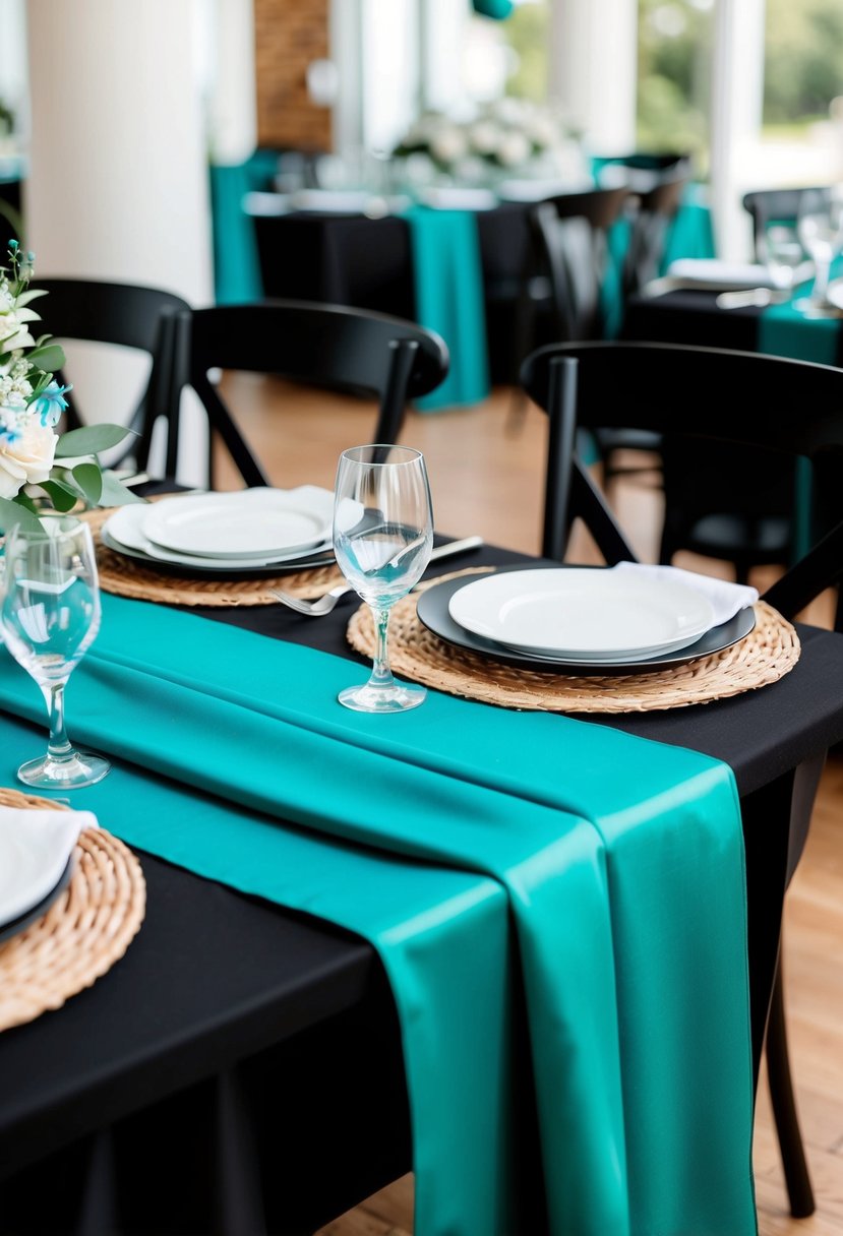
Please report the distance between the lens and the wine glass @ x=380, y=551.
Seen from the camera, the wine glass @ x=380, y=551 lies at a depth of 1.76 m.
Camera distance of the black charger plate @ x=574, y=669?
The z-distance from the camera to the black charger plate @ x=574, y=669 is 1.80 m.
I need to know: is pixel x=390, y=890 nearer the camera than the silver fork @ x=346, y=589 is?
Yes.
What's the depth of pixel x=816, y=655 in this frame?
Pixel x=816, y=655 sits 1.88 m from the camera.
